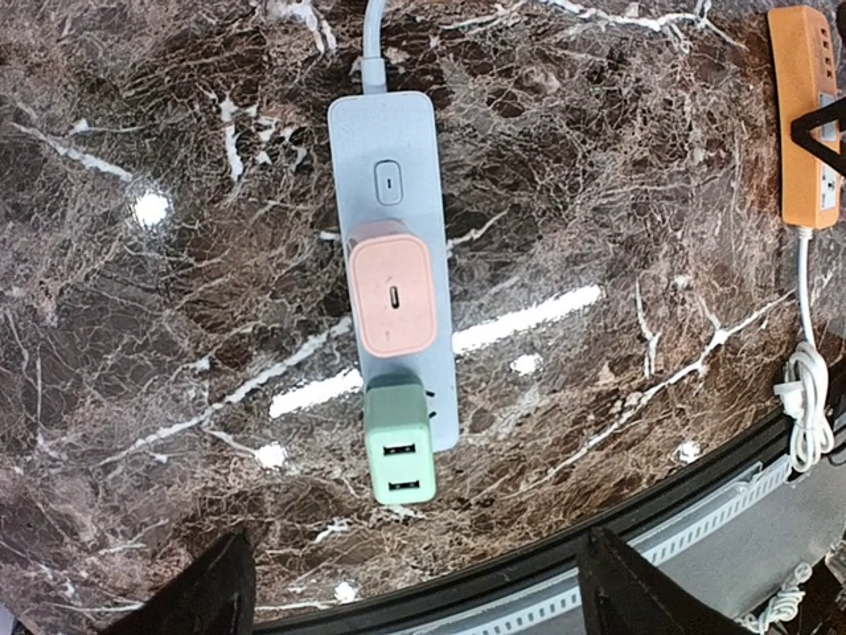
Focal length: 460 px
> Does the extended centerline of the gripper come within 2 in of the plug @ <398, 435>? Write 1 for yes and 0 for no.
1
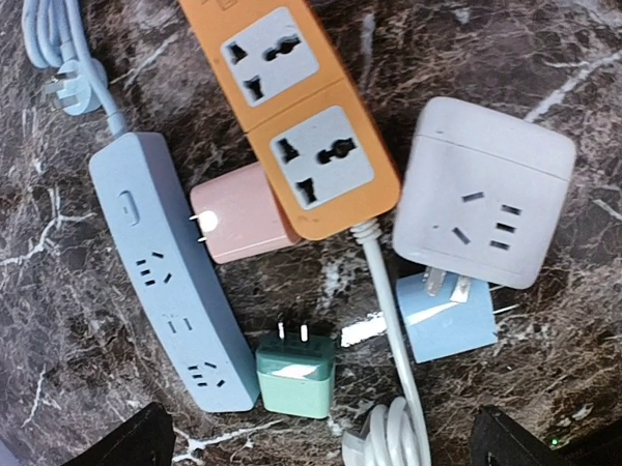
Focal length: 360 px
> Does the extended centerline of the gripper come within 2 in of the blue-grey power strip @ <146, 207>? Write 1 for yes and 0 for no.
0
